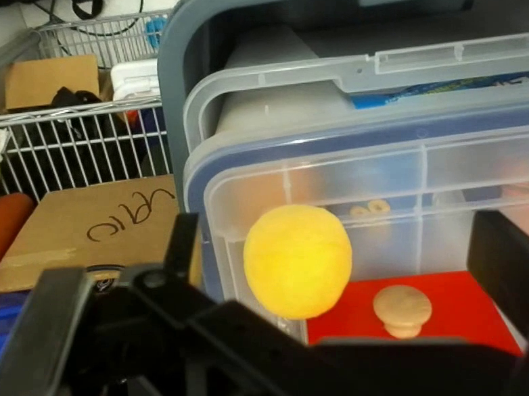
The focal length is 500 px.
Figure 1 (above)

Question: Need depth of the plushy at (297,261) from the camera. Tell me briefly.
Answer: The depth is 27.6 centimetres.

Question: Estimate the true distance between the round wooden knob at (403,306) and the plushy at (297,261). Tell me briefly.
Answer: approx 7.6 centimetres

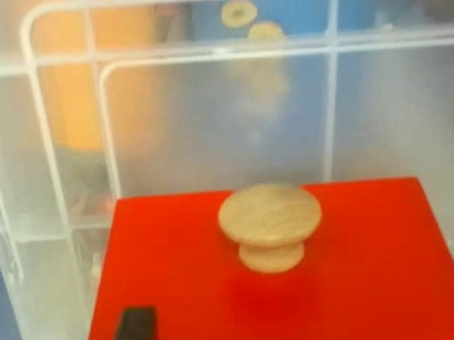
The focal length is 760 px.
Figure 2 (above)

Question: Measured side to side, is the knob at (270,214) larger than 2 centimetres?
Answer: Yes.

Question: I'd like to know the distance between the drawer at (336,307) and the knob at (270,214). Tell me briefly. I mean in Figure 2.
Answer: ~3.5 centimetres

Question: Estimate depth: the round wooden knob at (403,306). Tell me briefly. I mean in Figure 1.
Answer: The camera is 29.9 centimetres from the round wooden knob at (403,306).

